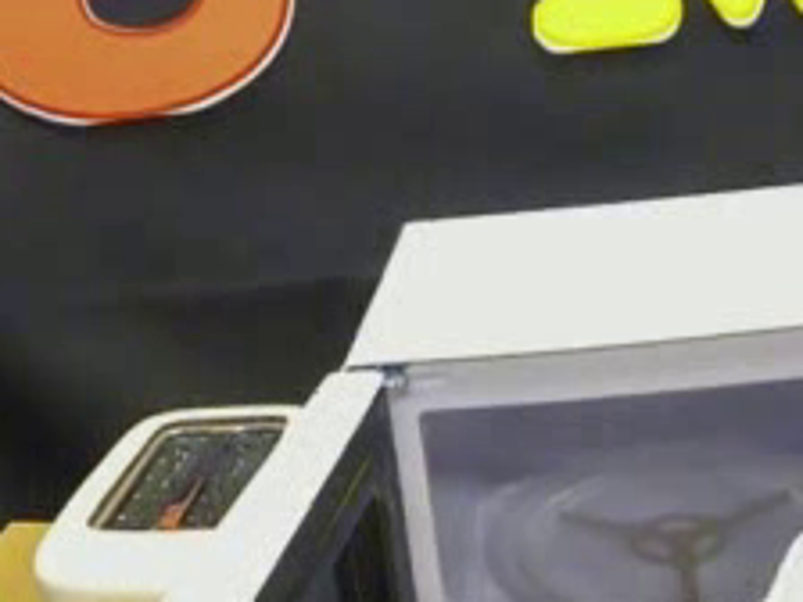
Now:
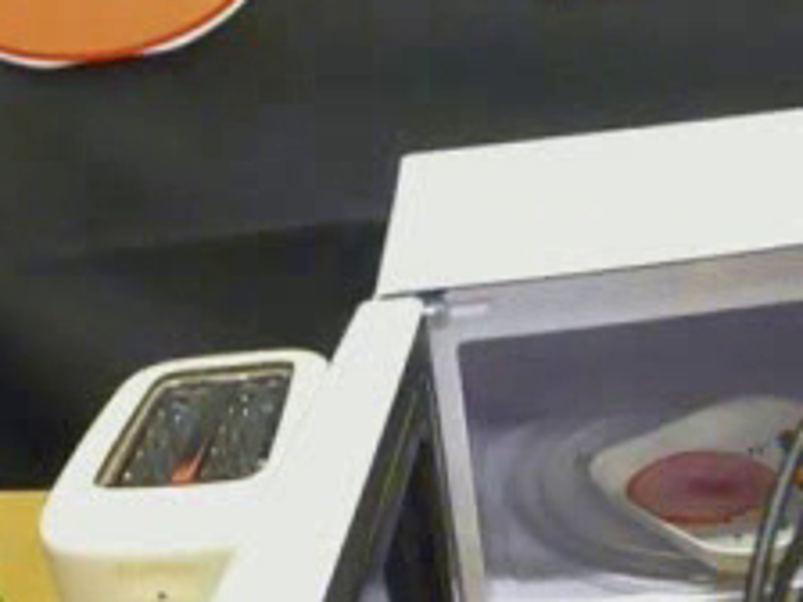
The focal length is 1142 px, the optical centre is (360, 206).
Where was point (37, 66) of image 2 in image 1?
[69, 123]
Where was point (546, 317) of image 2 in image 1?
[506, 391]
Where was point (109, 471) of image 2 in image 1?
[104, 512]
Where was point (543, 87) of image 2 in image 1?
[549, 154]
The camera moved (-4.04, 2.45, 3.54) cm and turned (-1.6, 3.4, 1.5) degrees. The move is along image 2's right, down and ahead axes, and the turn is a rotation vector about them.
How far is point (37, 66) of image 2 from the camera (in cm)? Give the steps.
Same point in image 1: (69, 123)
Lens distortion: too large to triangulate
Depth by eye ≈ 76.0 cm
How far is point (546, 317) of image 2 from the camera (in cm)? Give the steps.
Same point in image 1: (506, 391)
Lens distortion: too large to triangulate
Depth by eye ≈ 43.5 cm
